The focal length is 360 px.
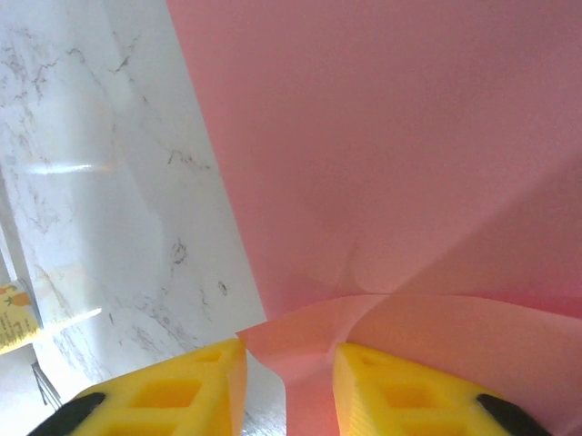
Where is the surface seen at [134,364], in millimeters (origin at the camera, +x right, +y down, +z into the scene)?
(-95, 87, 215)

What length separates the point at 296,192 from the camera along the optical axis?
88 mm

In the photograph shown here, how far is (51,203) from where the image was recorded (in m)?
0.241

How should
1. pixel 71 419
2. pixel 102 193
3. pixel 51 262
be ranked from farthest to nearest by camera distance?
pixel 51 262 > pixel 102 193 > pixel 71 419

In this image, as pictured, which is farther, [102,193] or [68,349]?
[68,349]

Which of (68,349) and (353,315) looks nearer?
(353,315)

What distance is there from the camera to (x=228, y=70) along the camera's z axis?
0.301 feet

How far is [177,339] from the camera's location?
0.526ft

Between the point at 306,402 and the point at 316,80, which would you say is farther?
the point at 306,402

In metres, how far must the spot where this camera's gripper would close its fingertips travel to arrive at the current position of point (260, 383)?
0.038

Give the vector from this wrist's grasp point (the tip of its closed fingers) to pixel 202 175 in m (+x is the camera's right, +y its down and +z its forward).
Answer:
(-0.028, -0.050, 0.019)

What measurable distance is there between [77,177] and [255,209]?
14.0 cm

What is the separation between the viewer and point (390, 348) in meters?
0.079

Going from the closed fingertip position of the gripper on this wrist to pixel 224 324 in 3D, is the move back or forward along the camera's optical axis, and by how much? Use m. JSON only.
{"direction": "forward", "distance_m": 0.035}

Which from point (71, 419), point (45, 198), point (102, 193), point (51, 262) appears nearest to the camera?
point (71, 419)

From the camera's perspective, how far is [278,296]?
0.103m

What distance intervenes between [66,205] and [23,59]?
8.4cm

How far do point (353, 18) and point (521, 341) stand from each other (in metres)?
0.064

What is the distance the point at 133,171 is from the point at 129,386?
3.88 inches

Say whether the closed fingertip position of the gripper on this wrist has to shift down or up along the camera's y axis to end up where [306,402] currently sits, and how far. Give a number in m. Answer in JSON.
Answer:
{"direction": "down", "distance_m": 0.017}

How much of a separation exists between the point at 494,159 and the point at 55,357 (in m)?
0.493

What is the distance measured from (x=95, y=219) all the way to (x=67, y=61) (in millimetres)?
77

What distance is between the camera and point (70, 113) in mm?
173

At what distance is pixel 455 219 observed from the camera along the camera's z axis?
64mm

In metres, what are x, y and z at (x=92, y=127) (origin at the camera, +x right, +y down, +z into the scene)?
(-0.089, -0.042, 0.160)

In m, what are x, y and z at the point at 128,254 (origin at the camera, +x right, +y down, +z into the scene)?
(-0.078, 0.016, 0.172)

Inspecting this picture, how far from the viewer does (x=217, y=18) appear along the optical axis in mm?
89
